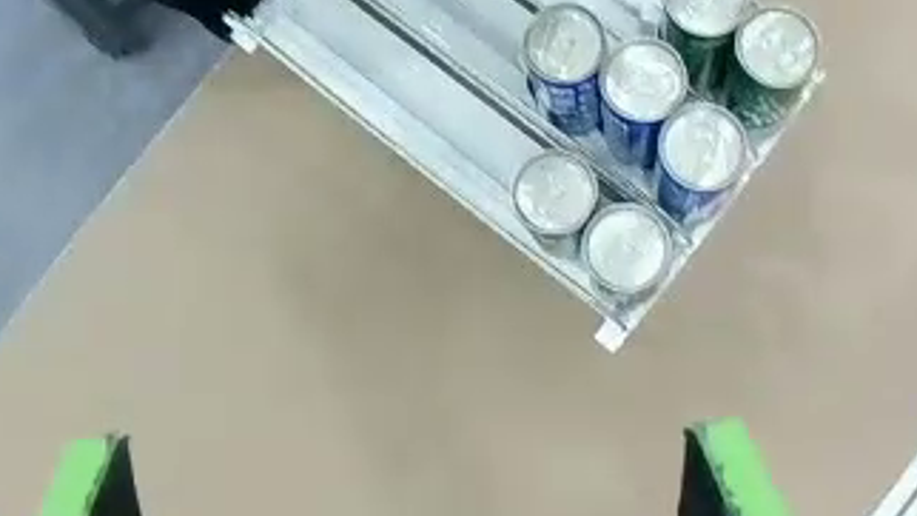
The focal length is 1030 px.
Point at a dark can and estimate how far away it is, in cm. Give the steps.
Location: (562, 47)
Endpoints: (526, 65), (600, 72)
Span in pixels = √((600 − 526)² + (72 − 65)²) = 74 px
Physical span ≈ 4.4 cm
Depth = focal length × physical span / span in pixels = 1030 × 4.4 / 74 = 61.2 cm
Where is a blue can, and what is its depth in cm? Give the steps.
Location: (701, 141)
Endpoints: (658, 160), (743, 166)
Span in pixels = √((743 − 658)² + (166 − 160)²) = 85 px
Physical span ≈ 5.0 cm
Depth = focal length × physical span / span in pixels = 1030 × 5.0 / 85 = 60.6 cm
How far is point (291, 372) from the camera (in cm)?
73.4
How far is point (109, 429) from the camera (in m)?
0.749
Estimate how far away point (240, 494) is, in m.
0.718
